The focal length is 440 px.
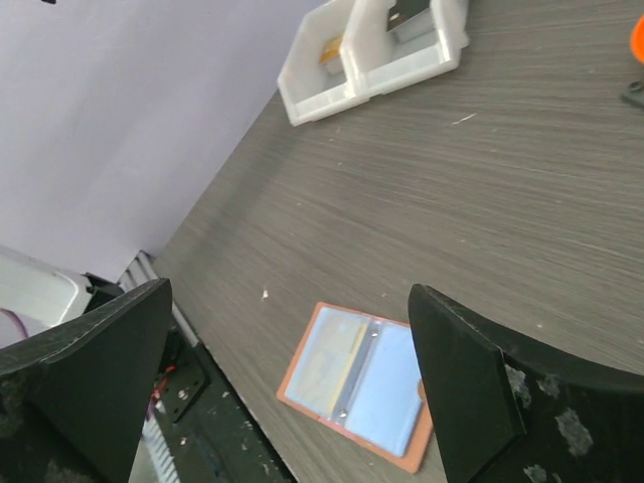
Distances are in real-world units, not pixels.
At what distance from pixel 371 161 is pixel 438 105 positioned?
0.309 feet

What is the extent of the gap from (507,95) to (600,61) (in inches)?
3.00

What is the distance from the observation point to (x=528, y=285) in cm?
33.2

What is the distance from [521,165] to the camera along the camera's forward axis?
0.386 m

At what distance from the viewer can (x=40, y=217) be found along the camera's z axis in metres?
0.696

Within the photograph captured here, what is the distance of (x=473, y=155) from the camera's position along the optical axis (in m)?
0.426

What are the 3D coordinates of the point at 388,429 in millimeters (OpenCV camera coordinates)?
(50, 143, 334)

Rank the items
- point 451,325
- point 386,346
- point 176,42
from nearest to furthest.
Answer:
point 451,325 → point 386,346 → point 176,42

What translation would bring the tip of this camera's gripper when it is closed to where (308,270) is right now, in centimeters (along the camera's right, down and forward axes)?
(-0.3, 1.5, 34.2)

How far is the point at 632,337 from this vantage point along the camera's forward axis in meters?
0.277

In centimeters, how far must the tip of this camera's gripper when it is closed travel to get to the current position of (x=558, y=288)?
24.7

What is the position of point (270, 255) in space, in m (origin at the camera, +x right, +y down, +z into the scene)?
(-0.067, 0.017, 0.551)

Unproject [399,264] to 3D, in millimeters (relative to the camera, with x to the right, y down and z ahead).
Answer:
(72, 21, 415)

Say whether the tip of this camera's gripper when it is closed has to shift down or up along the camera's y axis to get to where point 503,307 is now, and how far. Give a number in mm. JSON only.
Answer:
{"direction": "down", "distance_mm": 32}

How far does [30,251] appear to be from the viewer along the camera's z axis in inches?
27.80

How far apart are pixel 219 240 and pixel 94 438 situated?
22.40 inches

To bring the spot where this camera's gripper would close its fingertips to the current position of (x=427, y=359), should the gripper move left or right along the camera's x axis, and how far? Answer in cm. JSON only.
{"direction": "right", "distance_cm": 4.4}

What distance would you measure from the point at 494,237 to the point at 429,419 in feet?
0.507

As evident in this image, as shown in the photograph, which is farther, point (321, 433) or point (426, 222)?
point (426, 222)

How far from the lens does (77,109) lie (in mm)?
672

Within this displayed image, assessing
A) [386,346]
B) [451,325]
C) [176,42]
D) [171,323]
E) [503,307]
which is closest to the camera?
[451,325]

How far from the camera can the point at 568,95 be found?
0.393 meters

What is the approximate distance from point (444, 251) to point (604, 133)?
0.499 feet

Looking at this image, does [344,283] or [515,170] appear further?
[344,283]

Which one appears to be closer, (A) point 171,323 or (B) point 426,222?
(B) point 426,222

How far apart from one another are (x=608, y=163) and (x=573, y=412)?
33.9 centimetres

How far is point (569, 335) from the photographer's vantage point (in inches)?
11.74
